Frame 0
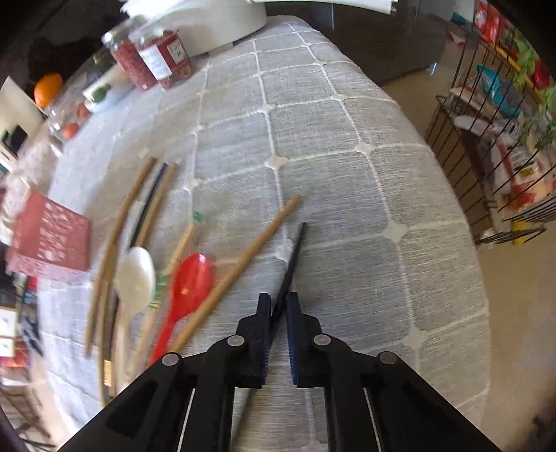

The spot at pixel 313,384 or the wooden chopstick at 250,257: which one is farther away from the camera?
I think the wooden chopstick at 250,257.
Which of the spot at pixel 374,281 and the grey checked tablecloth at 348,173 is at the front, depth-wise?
The nearer one is the spot at pixel 374,281.
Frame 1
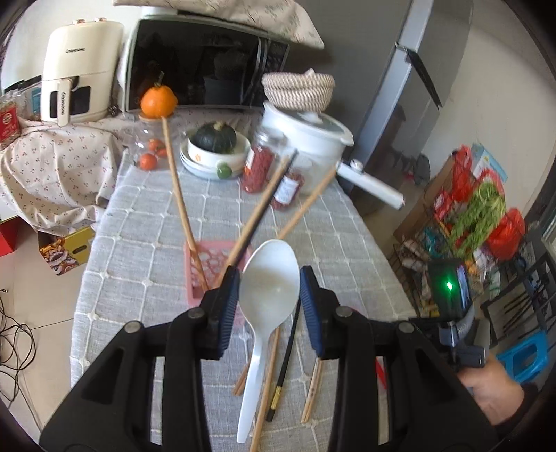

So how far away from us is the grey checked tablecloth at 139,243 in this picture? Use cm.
That's 30.0 cm.
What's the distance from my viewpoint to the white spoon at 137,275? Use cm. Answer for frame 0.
Roughly 14.3 cm.
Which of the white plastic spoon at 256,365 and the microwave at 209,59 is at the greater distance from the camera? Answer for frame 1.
It's the microwave.
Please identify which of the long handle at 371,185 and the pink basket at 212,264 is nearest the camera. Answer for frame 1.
The pink basket is closer.
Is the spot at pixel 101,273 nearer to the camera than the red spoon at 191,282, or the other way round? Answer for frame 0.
the red spoon at 191,282
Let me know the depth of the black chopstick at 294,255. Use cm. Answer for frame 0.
Maybe 13.4 cm.
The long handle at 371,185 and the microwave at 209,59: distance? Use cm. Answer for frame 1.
I'd say 52.6 cm.
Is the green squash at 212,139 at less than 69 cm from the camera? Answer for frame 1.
yes
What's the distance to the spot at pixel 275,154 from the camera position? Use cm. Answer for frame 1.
43.8 cm from the camera.
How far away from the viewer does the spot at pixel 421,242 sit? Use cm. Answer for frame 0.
Its depth is about 12.0 cm.
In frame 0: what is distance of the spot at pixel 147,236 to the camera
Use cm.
It's roughly 15.8 cm from the lens.
